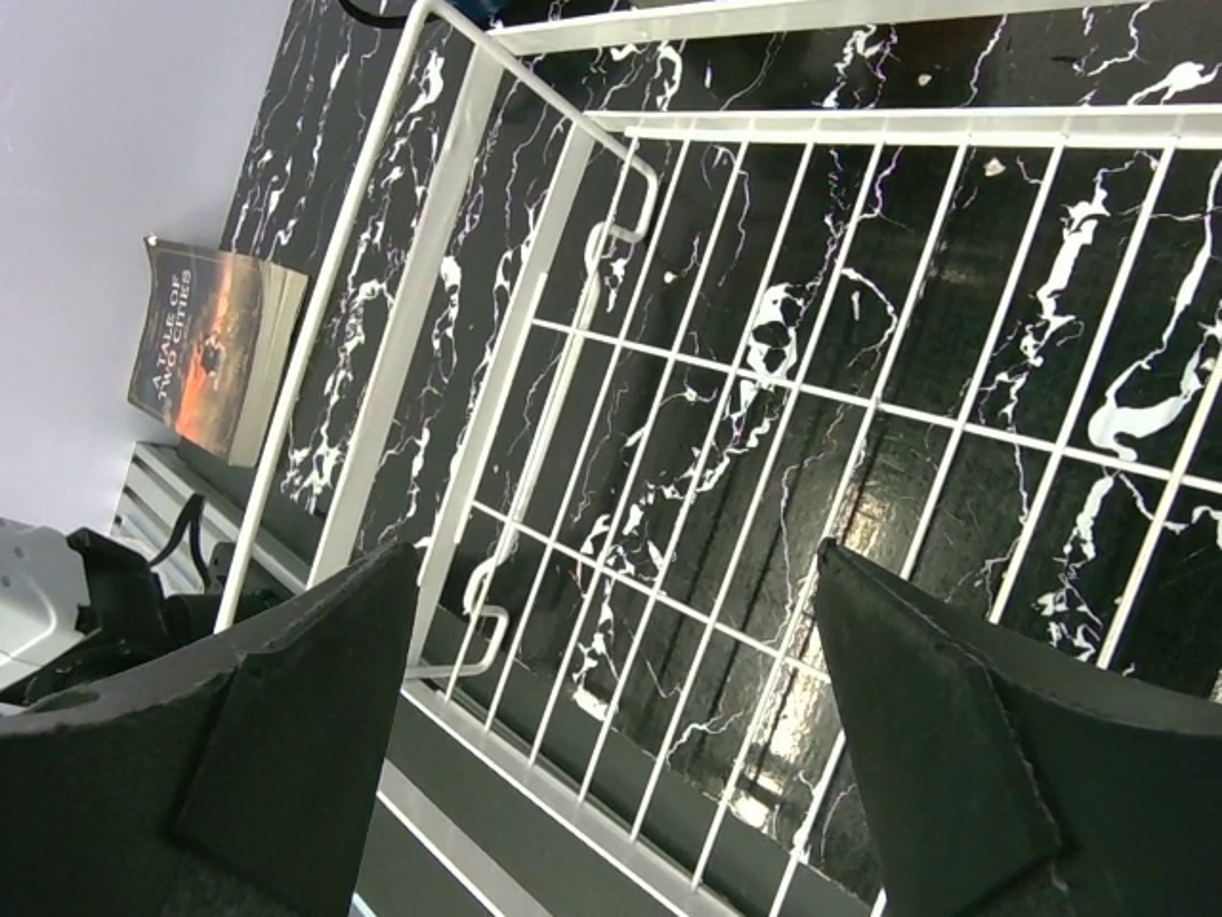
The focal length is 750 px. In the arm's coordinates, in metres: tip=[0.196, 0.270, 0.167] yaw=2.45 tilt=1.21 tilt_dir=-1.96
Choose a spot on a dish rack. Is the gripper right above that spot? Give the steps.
Dish rack: at (1169, 128)
Spot straight below the gripper: (877, 597)
Error right in the image ≈ 0.104 m
Error up in the image ≈ 0.112 m
Image right, in the arm's axes = (cos(yaw), sin(yaw)) = (cos(2.45), sin(2.45)) = (-0.770, 0.638)
Image up, in the arm's axes = (-sin(yaw), cos(yaw)) = (-0.638, -0.770)
Move = error right · image right + error up · image up = 0.104 · (-0.770, 0.638) + 0.112 · (-0.638, -0.770) = (-0.152, -0.020) m
New position = tip + move = (0.196, 0.270) + (-0.152, -0.020) = (0.044, 0.250) m
Distance to move = √((-0.152)² + (-0.020)²) = 0.153 m
Lined up (within 0.02 m)? 0.153 ≥ 0.02, so no
